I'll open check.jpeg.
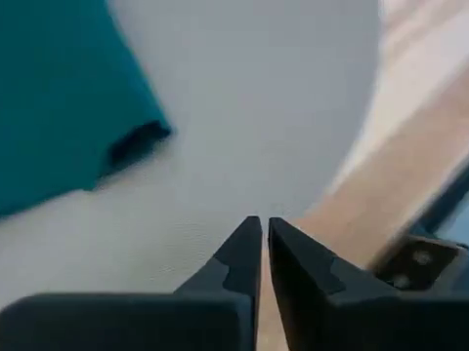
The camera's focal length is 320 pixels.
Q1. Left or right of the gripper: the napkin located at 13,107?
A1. Left

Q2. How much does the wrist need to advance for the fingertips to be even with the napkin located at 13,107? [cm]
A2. Roughly 5.7 cm

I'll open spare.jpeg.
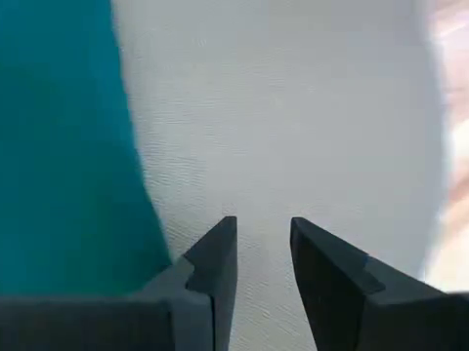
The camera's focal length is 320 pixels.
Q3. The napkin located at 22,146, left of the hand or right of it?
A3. Left

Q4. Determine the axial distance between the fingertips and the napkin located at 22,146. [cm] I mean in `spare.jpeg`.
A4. Roughly 2.3 cm

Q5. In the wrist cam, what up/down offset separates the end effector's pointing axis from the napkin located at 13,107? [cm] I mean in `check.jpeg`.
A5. 3.6 cm up

